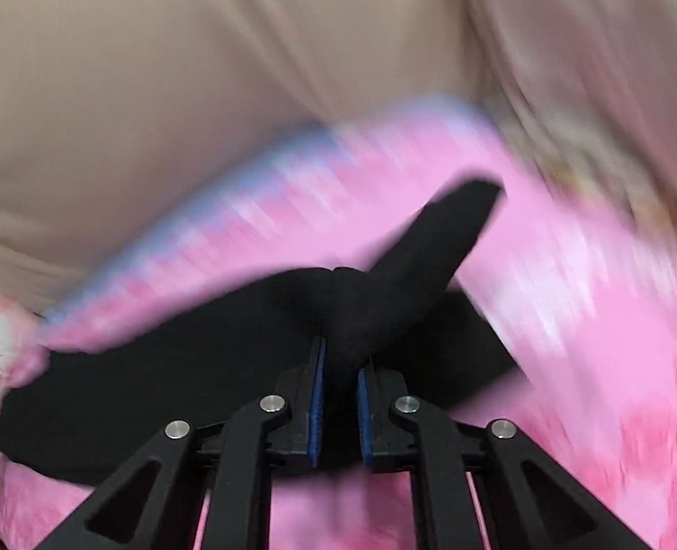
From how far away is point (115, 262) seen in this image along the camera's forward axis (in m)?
0.548

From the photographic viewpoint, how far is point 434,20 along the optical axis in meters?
0.286

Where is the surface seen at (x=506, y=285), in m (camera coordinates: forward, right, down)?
(0.173, 0.104, 0.007)

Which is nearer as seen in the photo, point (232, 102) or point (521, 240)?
point (521, 240)

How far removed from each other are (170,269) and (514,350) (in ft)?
1.388

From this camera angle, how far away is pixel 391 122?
394 mm

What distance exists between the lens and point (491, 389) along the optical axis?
13.5 cm

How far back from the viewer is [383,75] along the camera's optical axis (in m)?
0.347

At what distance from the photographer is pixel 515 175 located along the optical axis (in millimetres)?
238

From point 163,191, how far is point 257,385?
0.406 m

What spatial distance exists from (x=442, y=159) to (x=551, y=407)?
0.841 ft

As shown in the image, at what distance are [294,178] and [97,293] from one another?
0.479 m

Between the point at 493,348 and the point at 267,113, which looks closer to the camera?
the point at 493,348

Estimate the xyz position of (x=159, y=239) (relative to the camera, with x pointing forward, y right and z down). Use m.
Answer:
(0.497, -0.326, -0.062)

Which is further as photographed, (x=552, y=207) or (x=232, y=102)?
(x=232, y=102)

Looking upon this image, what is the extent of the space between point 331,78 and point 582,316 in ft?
1.256

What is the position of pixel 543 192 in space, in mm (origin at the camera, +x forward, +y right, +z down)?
(211, 169, -67)

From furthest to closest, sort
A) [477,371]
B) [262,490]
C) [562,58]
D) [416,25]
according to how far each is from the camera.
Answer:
[416,25]
[562,58]
[477,371]
[262,490]

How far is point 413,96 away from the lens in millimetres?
372

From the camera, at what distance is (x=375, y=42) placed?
0.311 meters

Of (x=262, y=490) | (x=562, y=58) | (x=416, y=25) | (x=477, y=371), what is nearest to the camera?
(x=262, y=490)

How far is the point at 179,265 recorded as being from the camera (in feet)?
1.283

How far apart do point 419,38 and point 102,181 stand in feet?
1.670
